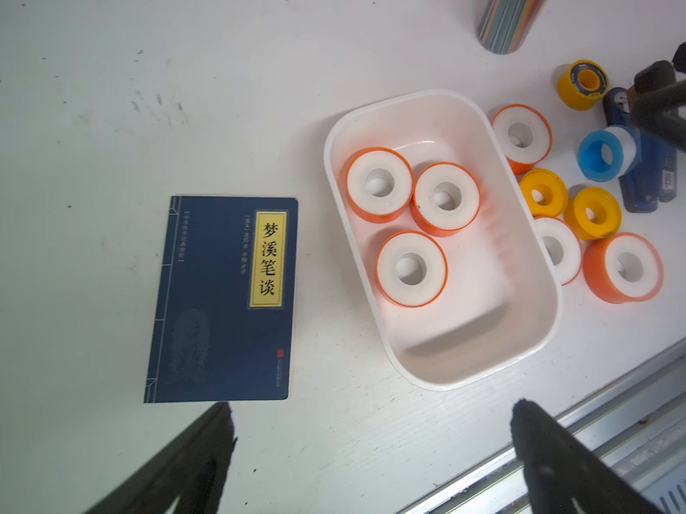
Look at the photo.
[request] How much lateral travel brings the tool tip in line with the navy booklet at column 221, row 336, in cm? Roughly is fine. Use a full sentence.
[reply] Lining my fingers up with the navy booklet at column 221, row 336 takes a sideways move of 15 cm left.
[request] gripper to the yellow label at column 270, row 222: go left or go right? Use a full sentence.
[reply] With the gripper as reference, the yellow label at column 270, row 222 sits to the left.
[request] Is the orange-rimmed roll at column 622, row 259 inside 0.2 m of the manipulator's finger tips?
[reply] No.
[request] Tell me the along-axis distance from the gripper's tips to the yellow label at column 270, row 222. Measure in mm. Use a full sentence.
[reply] Along the gripper's pointing direction, the yellow label at column 270, row 222 lies ahead of the fingertips by 216 mm.
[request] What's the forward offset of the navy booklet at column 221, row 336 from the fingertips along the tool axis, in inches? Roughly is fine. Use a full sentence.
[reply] The gripper's remaining advance to be level with the navy booklet at column 221, row 336 is 6 in.
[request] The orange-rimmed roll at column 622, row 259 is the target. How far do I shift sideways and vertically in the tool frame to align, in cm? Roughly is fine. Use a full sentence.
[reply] The sideways and vertical offset from the gripper's axis to the orange-rimmed roll at column 622, row 259 is 26 cm right and 6 cm down.
